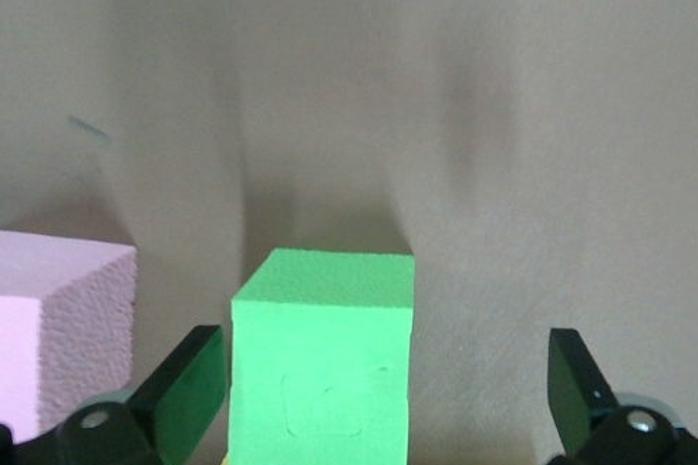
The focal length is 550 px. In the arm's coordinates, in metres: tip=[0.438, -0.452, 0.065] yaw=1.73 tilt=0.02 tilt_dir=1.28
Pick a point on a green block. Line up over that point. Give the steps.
Green block: at (324, 380)
Spot straight below the gripper: (387, 354)
Gap right in the image ~ -0.020 m
Gap up in the image ~ -0.008 m
Image right, in the arm's axes = (cos(yaw), sin(yaw)) = (cos(1.73), sin(1.73)) = (-0.159, 0.987)
Image up, in the arm's axes = (-sin(yaw), cos(yaw)) = (-0.987, -0.159)
Move = gap right * image right + gap up * image up = -0.020 * (-0.159, 0.987) + (-0.008) * (-0.987, -0.159) = (0.011, -0.018) m
Goal = tip + move = (0.438, -0.452) + (0.011, -0.018) = (0.449, -0.470) m
Length of the move = sqrt(0.011**2 + (-0.018)**2) = 0.021 m
Lined up before moving (within 0.02 m)? 0.021 >= 0.02, so no
